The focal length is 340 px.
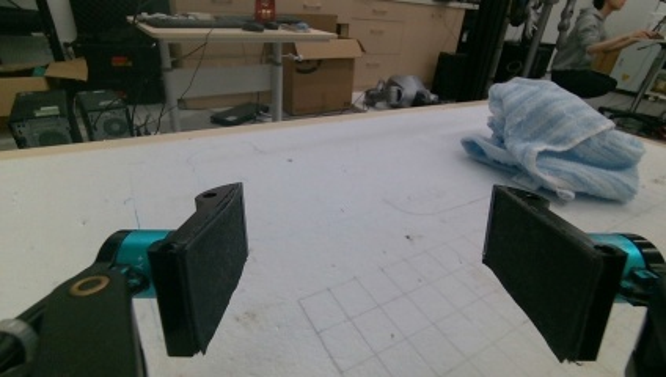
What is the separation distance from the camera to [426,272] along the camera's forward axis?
0.222m

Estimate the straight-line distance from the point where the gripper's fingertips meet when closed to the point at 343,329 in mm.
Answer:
94

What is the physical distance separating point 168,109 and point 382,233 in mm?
1726

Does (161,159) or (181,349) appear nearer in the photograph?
(181,349)

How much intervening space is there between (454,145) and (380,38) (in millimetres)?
2631

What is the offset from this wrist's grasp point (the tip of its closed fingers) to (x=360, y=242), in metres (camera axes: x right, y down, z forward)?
(0.010, 0.031, 0.130)

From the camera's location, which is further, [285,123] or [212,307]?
[285,123]

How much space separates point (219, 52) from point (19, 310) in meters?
2.049

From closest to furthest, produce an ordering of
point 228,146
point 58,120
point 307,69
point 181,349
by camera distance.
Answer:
point 181,349 < point 228,146 < point 58,120 < point 307,69

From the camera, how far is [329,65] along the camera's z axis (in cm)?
239.9

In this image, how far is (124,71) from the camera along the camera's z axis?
2.245 meters

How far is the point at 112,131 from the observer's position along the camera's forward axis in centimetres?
141.7

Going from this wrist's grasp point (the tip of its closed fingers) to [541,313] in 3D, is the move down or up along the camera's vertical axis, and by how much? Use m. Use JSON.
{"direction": "down", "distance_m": 0.021}

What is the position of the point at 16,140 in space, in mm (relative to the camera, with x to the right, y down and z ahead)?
(-1100, -167, 1176)

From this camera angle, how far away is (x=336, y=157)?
0.368 m

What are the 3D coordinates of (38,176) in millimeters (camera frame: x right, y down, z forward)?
(-253, -10, 290)

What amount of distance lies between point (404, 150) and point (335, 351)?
0.917 feet

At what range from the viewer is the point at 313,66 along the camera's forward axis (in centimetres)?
234.5

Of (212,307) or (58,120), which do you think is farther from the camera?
(58,120)

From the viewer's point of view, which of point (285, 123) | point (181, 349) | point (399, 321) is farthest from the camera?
point (285, 123)

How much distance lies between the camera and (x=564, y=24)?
3006mm

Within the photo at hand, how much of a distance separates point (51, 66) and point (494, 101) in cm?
257.8

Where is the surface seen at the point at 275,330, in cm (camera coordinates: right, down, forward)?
(-3.0, 7.3, 17.5)

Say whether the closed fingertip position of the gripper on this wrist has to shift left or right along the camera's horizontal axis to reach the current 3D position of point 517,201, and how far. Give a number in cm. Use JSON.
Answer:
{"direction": "right", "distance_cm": 3.9}

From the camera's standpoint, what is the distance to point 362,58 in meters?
2.786

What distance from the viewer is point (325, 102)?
2.536 metres

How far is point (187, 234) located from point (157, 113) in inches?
95.36
